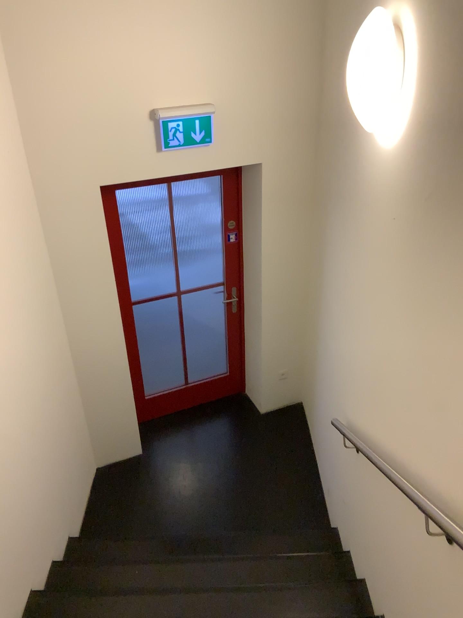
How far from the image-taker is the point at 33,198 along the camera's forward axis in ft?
8.96

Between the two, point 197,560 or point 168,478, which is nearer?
point 197,560

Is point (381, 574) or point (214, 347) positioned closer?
point (381, 574)

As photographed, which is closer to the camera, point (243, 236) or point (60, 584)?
point (60, 584)

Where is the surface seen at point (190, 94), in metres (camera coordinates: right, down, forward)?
(-0.23, -1.17, 2.90)

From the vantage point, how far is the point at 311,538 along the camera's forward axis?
3.05 m

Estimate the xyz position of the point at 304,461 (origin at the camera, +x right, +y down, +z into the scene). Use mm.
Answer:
(552, 1195, 3869)

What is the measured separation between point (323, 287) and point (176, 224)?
114 cm

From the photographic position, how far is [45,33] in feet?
8.17

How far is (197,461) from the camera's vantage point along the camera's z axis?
153 inches

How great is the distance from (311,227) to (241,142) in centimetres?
78

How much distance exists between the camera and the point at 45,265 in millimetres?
2916

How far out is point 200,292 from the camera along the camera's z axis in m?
4.03

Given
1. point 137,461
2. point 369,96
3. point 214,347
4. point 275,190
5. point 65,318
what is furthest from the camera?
point 214,347

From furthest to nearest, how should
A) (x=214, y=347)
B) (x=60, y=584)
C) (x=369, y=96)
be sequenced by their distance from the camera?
(x=214, y=347) → (x=60, y=584) → (x=369, y=96)

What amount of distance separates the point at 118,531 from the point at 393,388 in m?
2.10

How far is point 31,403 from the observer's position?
260 cm

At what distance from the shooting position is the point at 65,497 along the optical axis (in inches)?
122

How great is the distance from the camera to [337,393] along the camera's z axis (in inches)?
116

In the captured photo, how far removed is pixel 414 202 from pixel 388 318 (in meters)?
0.51

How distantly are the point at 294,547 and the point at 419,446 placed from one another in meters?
1.57

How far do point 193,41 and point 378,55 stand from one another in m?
1.38

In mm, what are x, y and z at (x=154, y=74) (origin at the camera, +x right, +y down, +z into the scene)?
(-410, -1224, 2768)
